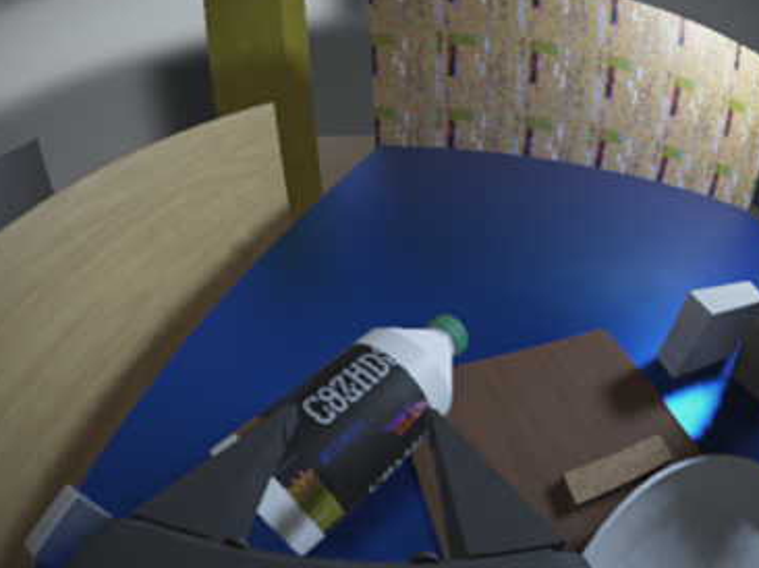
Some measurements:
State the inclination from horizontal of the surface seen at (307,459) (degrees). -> 27 deg
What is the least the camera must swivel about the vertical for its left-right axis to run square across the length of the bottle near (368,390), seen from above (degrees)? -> 44 deg
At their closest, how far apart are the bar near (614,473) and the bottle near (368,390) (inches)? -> 3 inches
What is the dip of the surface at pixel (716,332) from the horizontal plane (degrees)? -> 90 deg
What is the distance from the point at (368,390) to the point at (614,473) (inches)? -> 6 inches
